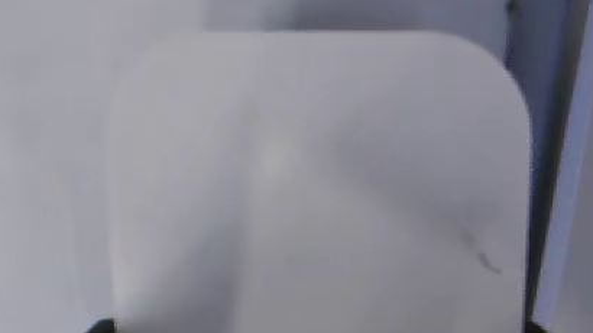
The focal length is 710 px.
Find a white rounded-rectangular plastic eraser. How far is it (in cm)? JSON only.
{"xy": [320, 327], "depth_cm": 10.3}
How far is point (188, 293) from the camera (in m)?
0.103
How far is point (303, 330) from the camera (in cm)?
10.3
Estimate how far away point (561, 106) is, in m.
0.142
